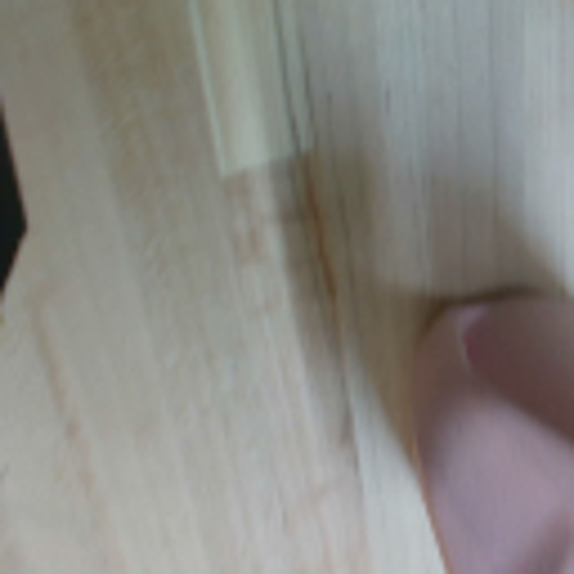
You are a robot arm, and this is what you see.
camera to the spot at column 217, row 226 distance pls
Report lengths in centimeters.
18.2
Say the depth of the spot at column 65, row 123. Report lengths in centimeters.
17.0
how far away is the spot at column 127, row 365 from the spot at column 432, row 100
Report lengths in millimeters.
122
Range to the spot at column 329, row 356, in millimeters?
200
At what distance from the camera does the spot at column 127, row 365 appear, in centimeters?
19.6
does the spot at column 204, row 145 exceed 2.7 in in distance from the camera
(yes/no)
Yes
